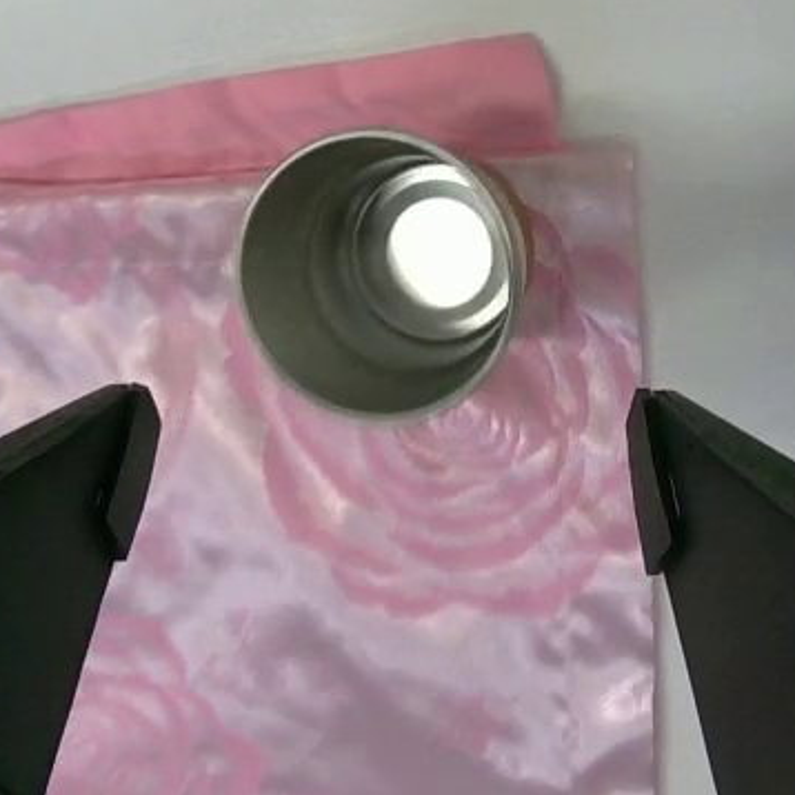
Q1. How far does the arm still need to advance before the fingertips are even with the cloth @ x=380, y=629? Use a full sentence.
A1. The fingertips would come level with the cloth @ x=380, y=629 after a forward move of 0.031 meters.

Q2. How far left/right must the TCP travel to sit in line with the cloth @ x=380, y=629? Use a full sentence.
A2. The left/right gap between the gripper fingers and the cloth @ x=380, y=629 measures 0.010 meters left.

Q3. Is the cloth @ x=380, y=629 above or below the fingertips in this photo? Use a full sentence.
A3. In the photo, the cloth @ x=380, y=629 is below the fingertips.

